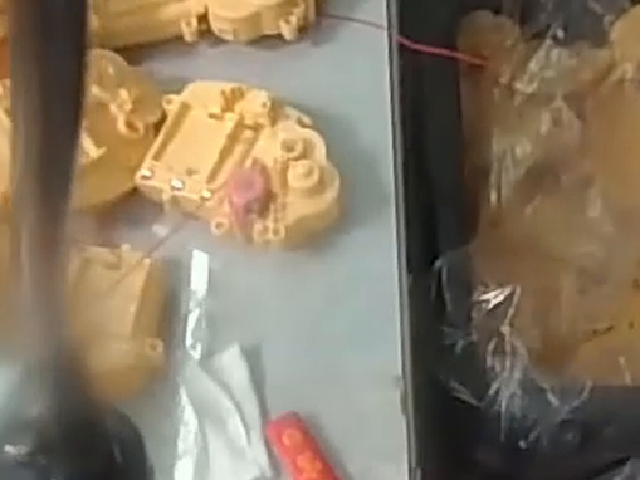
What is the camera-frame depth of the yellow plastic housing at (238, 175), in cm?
49.8
